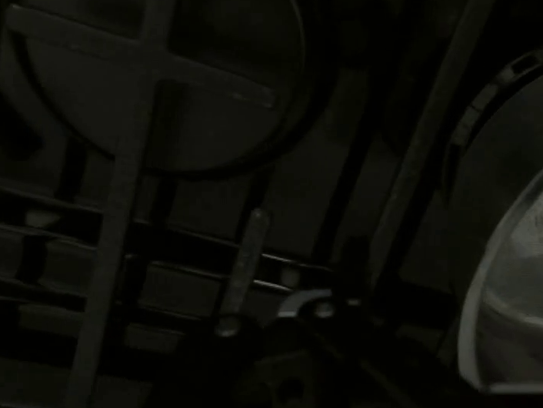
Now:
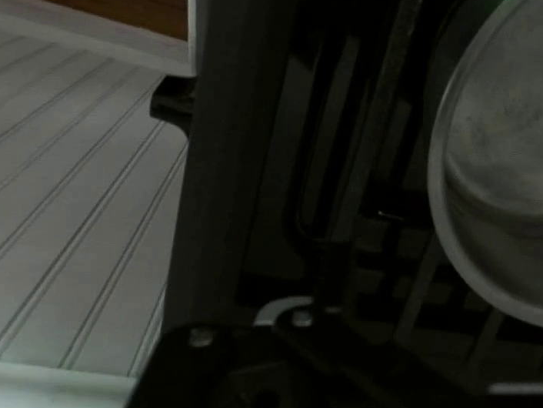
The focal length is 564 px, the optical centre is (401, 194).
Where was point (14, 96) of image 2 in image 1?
out of view
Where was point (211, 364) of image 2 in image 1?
on the gripper
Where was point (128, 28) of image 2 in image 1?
hidden
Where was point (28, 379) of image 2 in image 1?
out of view
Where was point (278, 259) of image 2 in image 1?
out of view
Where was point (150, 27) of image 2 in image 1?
hidden
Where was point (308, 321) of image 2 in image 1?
on the gripper
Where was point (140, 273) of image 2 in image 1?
out of view
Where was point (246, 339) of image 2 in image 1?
on the gripper
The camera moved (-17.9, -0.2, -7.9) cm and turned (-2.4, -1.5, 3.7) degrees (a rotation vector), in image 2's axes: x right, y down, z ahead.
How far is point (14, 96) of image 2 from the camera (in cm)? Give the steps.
Match in image 1: out of view, so can't triangulate
Depth ~ 72.4 cm
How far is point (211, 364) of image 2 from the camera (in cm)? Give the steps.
Match in image 1: it moves with the camera, so can't triangulate
Depth ~ 10.0 cm
